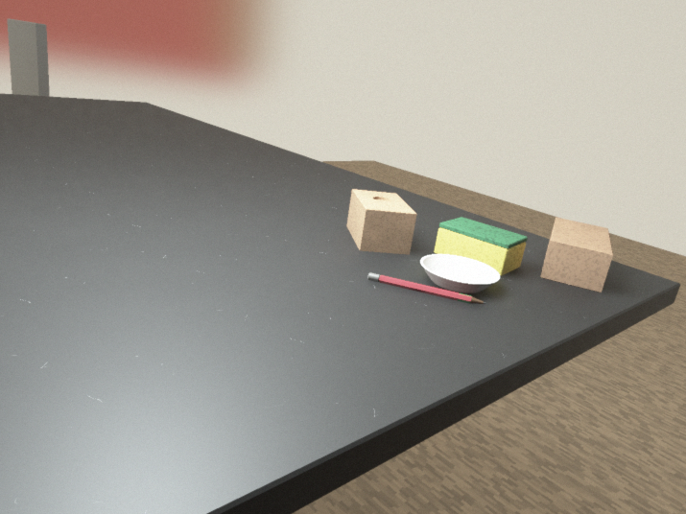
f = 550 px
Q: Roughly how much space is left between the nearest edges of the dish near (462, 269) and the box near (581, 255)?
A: roughly 8 cm
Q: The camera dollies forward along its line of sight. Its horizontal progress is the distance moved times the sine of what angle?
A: roughly 71 deg
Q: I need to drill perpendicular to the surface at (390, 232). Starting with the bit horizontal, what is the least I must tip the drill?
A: roughly 0 deg
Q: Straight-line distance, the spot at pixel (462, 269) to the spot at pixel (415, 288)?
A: roughly 10 cm
